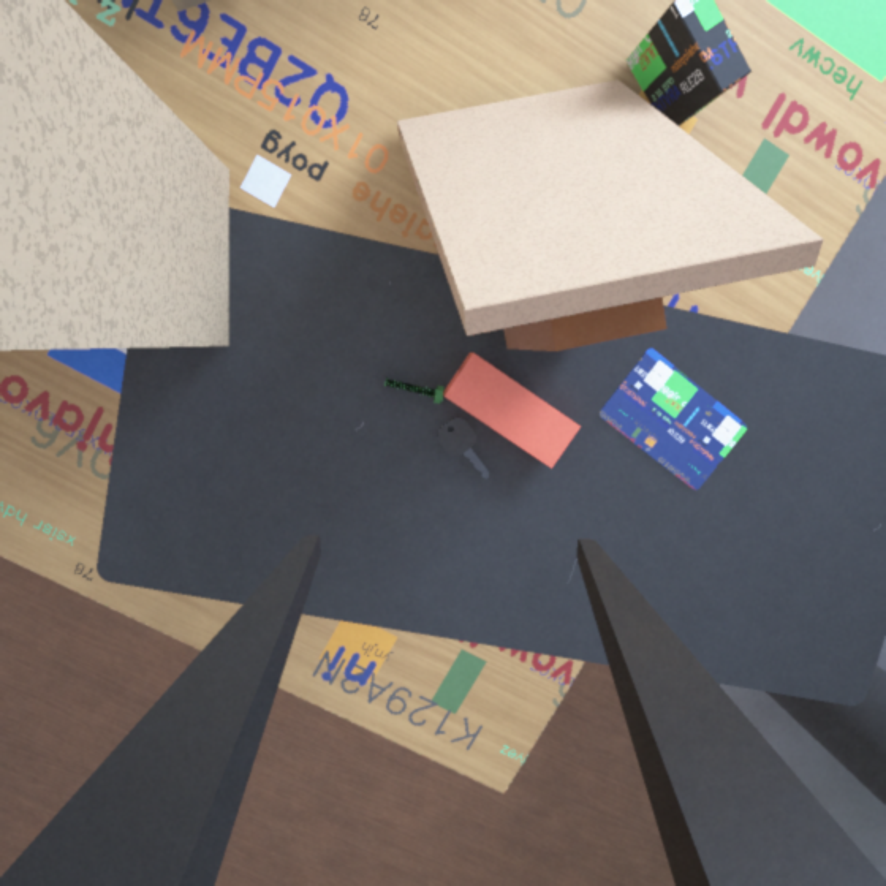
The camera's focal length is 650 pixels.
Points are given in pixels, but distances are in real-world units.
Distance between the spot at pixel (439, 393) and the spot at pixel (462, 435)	3 cm
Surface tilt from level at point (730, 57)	0 degrees
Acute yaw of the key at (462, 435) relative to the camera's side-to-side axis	54 degrees
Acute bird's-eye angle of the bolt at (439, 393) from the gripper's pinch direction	13 degrees
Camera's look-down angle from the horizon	80 degrees
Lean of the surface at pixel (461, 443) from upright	89 degrees
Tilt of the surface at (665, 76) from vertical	0 degrees
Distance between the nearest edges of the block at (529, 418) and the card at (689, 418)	2 cm
